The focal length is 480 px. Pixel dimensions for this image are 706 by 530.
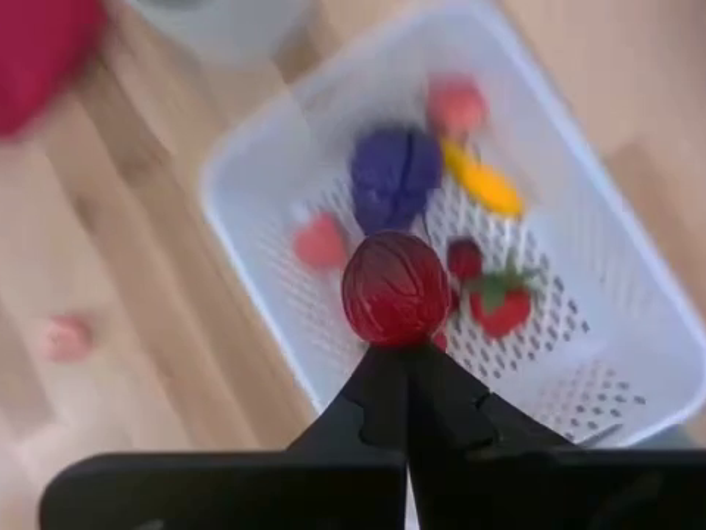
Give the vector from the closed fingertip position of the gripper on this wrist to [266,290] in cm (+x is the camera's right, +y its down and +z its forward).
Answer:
(-5.0, -0.7, 11.2)

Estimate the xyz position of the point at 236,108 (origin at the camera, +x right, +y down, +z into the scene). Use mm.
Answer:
(-76, -101, 309)

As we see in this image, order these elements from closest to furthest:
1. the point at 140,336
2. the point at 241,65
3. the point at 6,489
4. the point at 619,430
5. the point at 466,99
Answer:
the point at 619,430 → the point at 466,99 → the point at 241,65 → the point at 140,336 → the point at 6,489

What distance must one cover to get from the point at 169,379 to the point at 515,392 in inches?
8.88

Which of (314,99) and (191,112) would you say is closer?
(314,99)

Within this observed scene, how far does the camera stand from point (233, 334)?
314 millimetres

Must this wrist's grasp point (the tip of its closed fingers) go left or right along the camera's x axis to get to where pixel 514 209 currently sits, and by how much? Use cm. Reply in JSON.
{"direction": "right", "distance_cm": 8.0}

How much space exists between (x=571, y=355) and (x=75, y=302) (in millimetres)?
331

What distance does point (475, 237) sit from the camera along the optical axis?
279 millimetres

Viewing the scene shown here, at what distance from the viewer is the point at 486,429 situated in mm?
62

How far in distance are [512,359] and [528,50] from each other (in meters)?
0.178

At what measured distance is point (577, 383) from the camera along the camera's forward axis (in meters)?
0.258

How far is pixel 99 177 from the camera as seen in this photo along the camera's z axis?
33.2 cm

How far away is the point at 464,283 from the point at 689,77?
0.163m

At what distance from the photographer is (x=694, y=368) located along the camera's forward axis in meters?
0.192

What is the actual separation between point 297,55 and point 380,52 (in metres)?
0.111

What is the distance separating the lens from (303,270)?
270mm

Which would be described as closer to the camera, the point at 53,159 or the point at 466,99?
the point at 466,99

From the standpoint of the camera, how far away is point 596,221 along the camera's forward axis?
0.231 metres

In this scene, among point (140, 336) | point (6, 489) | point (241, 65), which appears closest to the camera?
point (241, 65)

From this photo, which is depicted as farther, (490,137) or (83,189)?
(83,189)

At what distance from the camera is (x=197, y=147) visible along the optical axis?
1.034ft

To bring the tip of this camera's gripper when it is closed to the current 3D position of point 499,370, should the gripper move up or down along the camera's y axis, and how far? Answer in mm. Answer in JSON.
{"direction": "down", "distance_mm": 43}

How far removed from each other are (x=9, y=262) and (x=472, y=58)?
348 mm

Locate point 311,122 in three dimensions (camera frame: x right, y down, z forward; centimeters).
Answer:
(-2.0, -6.8, 23.0)

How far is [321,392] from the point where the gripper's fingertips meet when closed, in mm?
117

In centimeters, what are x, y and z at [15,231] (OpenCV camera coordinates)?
(-24.8, -2.4, 34.7)
